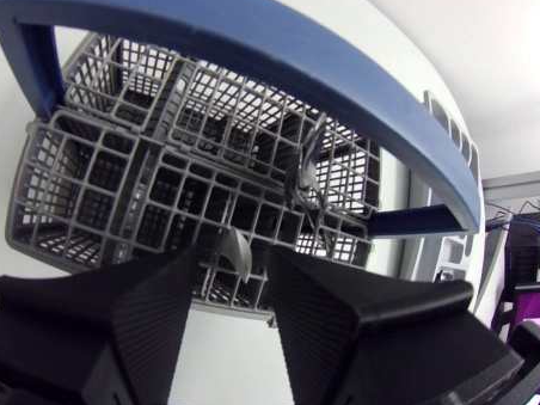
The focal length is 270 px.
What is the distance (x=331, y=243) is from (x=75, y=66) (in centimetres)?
18.3

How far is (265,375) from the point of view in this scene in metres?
0.28

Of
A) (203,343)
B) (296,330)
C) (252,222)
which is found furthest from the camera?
(203,343)

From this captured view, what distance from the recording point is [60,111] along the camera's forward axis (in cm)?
9.0

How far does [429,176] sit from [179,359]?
267 mm

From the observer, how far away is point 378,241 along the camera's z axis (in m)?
0.37

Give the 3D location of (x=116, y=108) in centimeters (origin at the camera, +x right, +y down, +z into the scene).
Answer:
(-7.2, -4.5, 10.8)

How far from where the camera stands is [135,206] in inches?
4.74

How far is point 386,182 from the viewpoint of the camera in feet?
1.27

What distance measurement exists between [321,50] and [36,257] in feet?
0.46

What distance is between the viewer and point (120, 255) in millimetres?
115

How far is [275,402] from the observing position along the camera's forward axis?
0.922 feet

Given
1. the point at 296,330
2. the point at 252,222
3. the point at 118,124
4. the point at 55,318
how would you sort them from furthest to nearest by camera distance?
the point at 252,222 → the point at 118,124 → the point at 296,330 → the point at 55,318

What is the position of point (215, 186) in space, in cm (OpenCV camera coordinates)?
(-2.8, -0.8, 13.6)

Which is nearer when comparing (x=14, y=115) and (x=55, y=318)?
(x=55, y=318)

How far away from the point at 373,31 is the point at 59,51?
52.1cm

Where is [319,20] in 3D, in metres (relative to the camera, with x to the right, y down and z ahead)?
(0.088, -0.282, 0.353)

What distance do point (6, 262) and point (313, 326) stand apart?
0.863ft

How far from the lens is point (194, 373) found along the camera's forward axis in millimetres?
236

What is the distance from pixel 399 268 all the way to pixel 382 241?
0.07 m

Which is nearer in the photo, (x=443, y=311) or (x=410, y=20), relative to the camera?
(x=443, y=311)

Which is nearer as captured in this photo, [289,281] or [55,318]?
[55,318]

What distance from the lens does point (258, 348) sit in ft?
0.90
